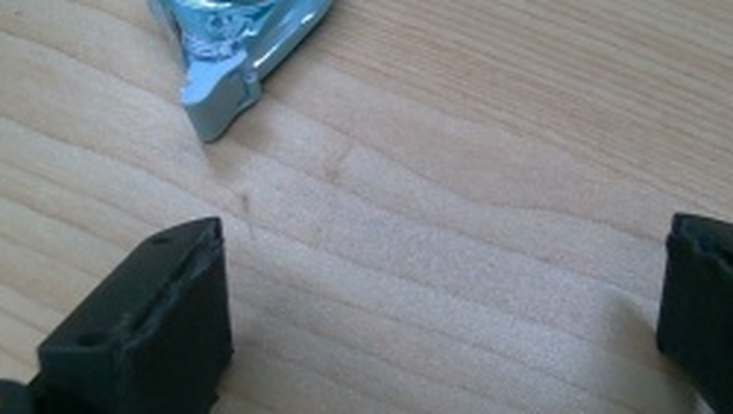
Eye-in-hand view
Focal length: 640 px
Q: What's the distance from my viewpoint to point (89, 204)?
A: 4.7 in.
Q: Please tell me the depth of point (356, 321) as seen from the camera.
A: 4.2 in.
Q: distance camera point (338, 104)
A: 5.1 in.
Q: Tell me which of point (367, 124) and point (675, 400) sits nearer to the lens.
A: Point (675, 400).
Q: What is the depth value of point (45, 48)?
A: 5.5 in.
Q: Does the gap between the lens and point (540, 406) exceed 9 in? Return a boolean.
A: False
